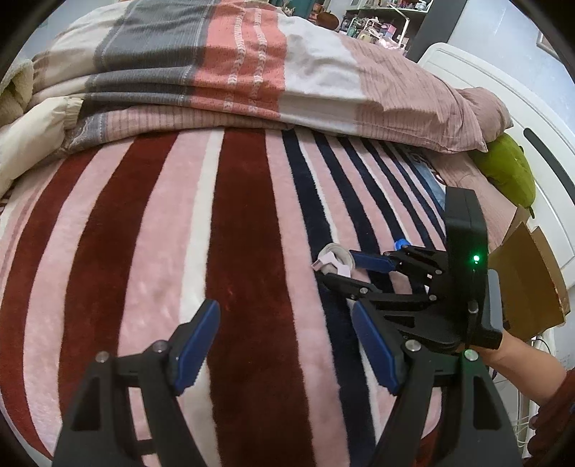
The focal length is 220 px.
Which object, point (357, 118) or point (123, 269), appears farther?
point (357, 118)

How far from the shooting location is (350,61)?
330 millimetres

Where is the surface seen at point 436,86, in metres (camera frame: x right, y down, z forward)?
(0.403, -0.423, 0.377)

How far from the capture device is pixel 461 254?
0.335 feet

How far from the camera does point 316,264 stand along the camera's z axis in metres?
0.218

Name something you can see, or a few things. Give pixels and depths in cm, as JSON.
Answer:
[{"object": "striped blanket", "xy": [162, 252], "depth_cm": 18.4}]

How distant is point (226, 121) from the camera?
0.325 metres

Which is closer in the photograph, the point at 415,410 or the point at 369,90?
the point at 415,410

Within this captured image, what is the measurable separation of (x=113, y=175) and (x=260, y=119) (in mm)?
258

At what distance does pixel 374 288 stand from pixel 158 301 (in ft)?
0.615

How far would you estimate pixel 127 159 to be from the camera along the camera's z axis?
23.3 cm

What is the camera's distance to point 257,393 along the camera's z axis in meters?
0.141

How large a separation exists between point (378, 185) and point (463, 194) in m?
0.254

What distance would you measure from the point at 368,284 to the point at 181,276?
16.6 centimetres

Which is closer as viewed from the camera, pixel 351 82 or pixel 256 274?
pixel 256 274

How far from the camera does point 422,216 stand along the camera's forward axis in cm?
35.8

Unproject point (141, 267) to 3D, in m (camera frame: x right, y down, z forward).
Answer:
(-0.132, 0.022, 0.168)

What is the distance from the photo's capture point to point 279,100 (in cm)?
32.4
